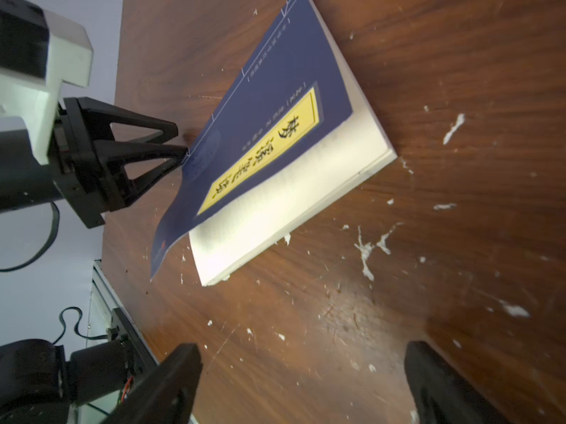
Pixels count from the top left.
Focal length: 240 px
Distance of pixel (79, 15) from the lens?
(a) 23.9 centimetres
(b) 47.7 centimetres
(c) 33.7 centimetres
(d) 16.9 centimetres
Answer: b
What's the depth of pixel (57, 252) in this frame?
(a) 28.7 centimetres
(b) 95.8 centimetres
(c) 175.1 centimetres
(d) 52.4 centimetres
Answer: d
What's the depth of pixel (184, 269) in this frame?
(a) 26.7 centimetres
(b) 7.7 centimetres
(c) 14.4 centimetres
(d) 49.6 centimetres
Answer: a
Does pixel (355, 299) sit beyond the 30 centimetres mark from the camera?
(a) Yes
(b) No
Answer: b
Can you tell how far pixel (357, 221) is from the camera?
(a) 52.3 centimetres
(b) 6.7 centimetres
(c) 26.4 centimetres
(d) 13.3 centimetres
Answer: d
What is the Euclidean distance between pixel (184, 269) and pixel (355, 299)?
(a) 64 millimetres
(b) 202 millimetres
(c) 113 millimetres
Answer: b
